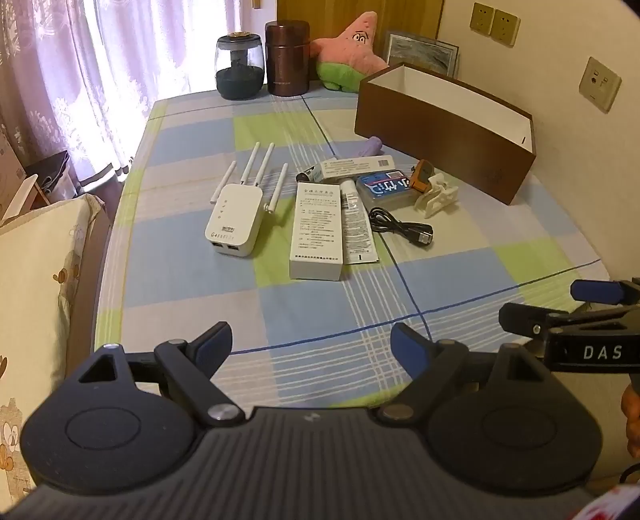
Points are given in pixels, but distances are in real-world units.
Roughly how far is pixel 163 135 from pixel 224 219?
0.355 metres

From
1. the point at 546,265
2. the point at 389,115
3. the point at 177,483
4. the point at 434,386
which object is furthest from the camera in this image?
the point at 389,115

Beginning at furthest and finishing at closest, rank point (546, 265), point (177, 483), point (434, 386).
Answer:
point (546, 265) → point (434, 386) → point (177, 483)

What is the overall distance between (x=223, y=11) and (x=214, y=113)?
3.417 ft

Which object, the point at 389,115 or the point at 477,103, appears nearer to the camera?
the point at 389,115

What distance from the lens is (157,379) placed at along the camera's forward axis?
0.287 ft

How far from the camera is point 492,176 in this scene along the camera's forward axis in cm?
44.0

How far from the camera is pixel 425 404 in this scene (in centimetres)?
6.1

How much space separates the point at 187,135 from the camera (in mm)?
540

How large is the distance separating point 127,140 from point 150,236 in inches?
58.16

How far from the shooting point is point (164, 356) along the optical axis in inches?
3.21

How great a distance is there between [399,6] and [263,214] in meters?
0.753

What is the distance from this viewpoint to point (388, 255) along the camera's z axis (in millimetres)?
377

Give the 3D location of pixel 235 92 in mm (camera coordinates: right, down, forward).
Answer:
(-184, -389, 625)

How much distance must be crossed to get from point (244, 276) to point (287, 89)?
0.528 m

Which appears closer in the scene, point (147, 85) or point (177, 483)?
point (177, 483)

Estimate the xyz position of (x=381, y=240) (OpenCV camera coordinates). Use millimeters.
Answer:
(93, -20, 396)

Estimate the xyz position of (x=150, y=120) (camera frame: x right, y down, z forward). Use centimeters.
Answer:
(-38.4, -32.0, 58.5)

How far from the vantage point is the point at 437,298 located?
33.9 centimetres

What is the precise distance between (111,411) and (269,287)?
0.288m

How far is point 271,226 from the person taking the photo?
0.397 meters

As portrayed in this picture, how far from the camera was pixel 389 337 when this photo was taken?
1.009 ft

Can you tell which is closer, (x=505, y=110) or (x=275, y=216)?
(x=275, y=216)
